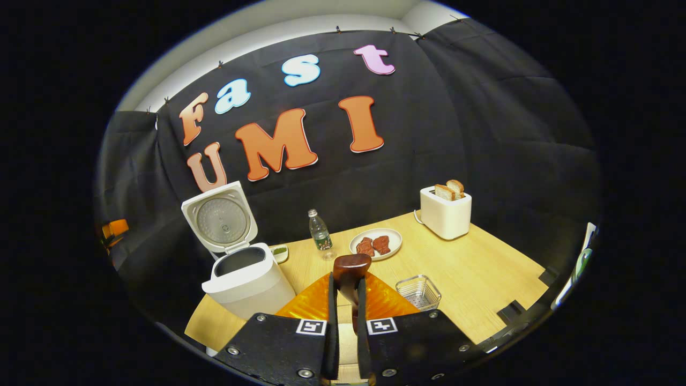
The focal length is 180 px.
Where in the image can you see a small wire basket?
[419,292]

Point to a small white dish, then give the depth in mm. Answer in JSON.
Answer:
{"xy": [278, 252], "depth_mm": 733}

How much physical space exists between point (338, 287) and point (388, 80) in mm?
945

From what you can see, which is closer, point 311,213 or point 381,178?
point 311,213

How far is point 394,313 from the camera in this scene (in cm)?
7.4

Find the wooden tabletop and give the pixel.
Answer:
(482,279)

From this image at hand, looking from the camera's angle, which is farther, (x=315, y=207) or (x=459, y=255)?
(x=315, y=207)

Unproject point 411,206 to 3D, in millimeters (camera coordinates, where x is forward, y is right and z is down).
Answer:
(848, 351, 57)

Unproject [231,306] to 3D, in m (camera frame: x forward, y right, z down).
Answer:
(0.264, -0.279, 0.309)

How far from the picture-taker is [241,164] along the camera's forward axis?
0.726 meters

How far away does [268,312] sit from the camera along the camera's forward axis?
319 millimetres

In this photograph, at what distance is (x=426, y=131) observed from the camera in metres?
0.740

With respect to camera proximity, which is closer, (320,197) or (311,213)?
(311,213)

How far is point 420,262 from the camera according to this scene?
44.8cm

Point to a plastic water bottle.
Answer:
(320, 233)

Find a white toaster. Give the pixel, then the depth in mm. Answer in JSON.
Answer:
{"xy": [446, 212], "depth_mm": 474}

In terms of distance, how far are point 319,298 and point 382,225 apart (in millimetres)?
706

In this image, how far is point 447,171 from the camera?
799mm

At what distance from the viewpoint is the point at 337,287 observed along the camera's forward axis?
0.121 meters

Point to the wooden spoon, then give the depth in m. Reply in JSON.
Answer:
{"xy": [351, 268], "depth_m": 0.112}

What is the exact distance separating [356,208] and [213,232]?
0.638 metres

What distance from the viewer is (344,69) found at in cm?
62.6

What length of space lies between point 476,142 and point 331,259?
37.23 inches
